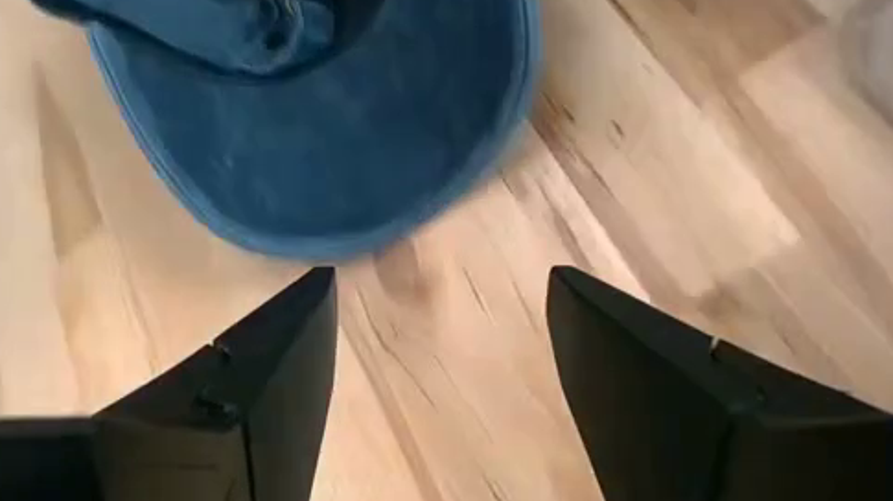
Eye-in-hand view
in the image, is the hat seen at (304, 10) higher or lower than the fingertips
The hat seen at (304, 10) is higher in the image.
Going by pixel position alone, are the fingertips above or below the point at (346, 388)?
The fingertips appear above the point at (346, 388) in the photo.
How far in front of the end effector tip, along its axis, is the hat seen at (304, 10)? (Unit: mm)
Something like 147 mm.
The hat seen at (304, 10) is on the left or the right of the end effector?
Left, no doubt.
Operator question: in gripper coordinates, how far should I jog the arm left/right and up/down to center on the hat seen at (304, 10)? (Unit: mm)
Shift 46 mm to the left and 39 mm up.
